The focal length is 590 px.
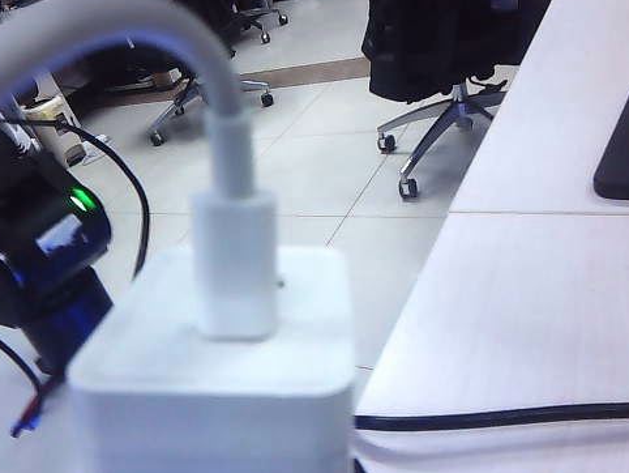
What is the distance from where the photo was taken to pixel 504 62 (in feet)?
5.69

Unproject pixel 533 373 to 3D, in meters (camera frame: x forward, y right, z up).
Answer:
(0.324, 0.118, -0.073)

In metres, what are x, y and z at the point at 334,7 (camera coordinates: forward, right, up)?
(4.056, 0.137, 1.559)

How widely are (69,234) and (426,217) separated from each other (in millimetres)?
1546

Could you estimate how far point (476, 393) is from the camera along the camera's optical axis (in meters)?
0.32

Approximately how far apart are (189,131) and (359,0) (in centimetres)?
166.1

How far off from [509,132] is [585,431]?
32.6cm

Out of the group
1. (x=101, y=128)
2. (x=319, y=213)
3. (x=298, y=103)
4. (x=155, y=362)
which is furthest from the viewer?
(x=101, y=128)

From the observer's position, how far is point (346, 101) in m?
2.82

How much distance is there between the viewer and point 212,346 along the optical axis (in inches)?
2.86

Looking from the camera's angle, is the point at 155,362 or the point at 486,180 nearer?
the point at 155,362

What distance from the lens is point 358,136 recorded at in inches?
96.92

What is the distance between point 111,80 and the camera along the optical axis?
3770mm

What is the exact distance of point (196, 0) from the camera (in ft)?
9.34

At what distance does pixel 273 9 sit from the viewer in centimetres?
379.8

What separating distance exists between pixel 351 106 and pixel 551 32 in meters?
2.06

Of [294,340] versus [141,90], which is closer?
[294,340]

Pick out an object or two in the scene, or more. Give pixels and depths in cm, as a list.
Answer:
- charger (215,409): 6.6 cm
